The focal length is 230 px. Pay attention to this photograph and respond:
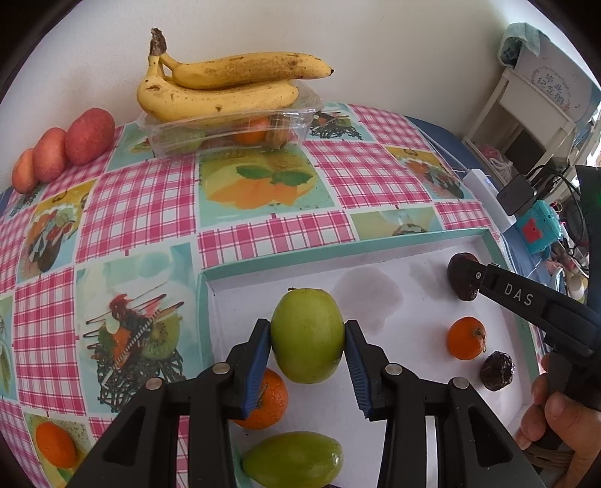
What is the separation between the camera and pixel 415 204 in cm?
22.1

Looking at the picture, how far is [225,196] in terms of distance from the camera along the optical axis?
0.178 m

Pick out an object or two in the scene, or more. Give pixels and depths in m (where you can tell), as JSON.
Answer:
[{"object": "white tray", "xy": [278, 265], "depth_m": 0.143}, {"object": "dark wrinkled fruit", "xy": [498, 371]}, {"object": "green fruit", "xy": [307, 334], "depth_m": 0.098}, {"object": "table", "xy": [143, 199], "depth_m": 0.163}, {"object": "clear container", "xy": [233, 131]}]

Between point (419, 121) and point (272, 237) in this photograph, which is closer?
point (272, 237)

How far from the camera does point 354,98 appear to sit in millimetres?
331

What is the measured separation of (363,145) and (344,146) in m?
0.031

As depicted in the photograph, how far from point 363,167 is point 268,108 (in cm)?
12.0

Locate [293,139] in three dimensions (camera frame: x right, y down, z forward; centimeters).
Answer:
(-1.2, -13.5, 22.3)

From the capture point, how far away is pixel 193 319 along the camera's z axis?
0.136 m

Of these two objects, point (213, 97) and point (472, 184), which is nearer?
point (213, 97)

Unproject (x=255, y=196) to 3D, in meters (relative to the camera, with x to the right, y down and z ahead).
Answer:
(-0.040, -0.056, 0.184)

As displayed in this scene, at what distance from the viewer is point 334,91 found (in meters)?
0.311

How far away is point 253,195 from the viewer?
0.184 m

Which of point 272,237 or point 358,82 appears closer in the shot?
point 272,237

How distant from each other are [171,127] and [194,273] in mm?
129

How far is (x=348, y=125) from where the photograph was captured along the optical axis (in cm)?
29.1

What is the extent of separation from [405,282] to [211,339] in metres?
0.151

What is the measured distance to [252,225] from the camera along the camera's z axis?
17.0 centimetres
